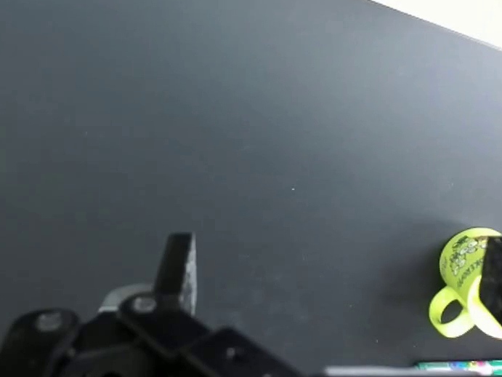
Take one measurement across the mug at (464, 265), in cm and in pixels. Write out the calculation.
True size ≈ 10.8 cm
Edge pixels: (462, 231), (469, 330)
Size in the image = √((469 − 462)² + (330 − 231)²) = 99 px
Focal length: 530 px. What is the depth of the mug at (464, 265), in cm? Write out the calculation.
Depth = focal length × true size / size in the image = 530 × 10.8 / 99 = 57.8 cm
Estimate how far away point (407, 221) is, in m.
0.599
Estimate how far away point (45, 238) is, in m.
0.620
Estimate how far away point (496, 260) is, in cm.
15.1
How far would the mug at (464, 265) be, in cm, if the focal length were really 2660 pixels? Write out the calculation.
Depth = focal length × true size / size in the image = 2660 × 10.8 / 99 = 290.2 cm
